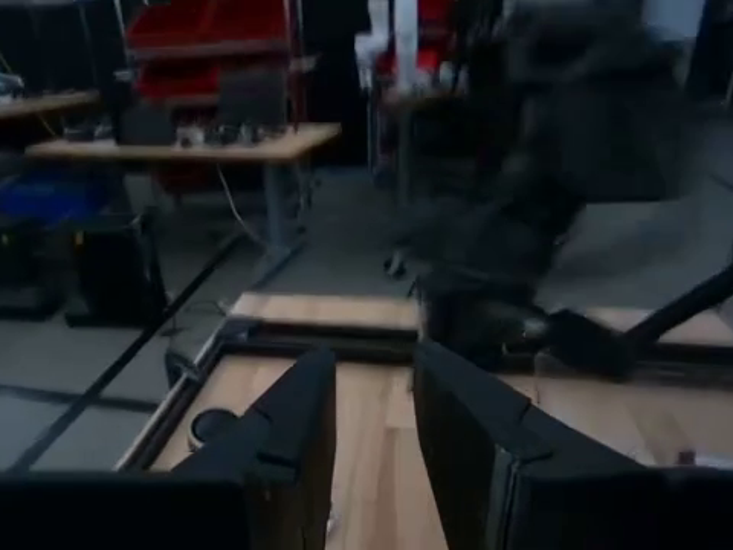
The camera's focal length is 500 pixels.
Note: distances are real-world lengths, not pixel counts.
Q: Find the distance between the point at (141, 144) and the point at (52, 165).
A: 92 centimeters
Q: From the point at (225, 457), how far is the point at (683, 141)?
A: 25 centimeters
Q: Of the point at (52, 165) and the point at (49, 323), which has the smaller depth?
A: the point at (49, 323)
